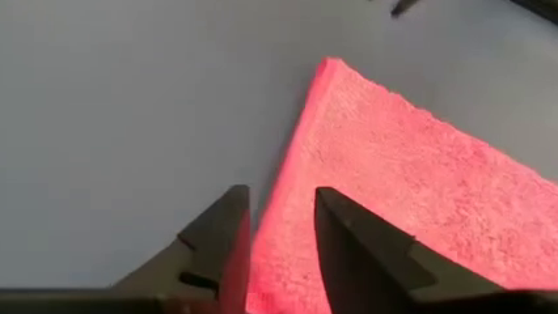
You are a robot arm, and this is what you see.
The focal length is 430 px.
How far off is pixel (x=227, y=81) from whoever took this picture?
Roughly 22.1 cm.
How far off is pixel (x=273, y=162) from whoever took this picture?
Roughly 20.1 cm.
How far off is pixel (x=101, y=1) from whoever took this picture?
Roughly 21.6 cm.
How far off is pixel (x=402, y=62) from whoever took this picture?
Roughly 30.5 cm.
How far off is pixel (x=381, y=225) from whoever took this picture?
Roughly 8.3 cm.
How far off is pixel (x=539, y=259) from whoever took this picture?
Roughly 23.9 cm.
